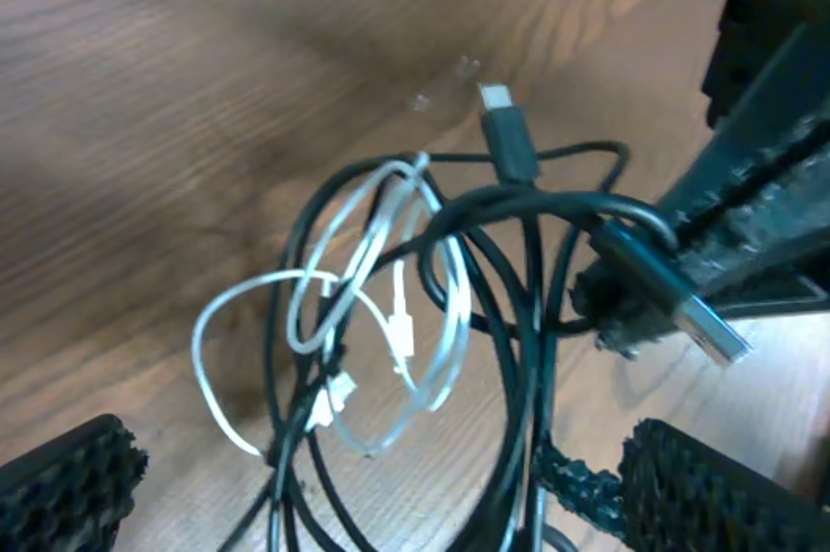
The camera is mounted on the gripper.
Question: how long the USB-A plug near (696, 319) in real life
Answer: close to 1.4 inches

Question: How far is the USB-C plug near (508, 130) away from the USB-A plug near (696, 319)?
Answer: 2.6 inches or so.

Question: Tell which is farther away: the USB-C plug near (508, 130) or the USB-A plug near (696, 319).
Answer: The more distant is the USB-C plug.

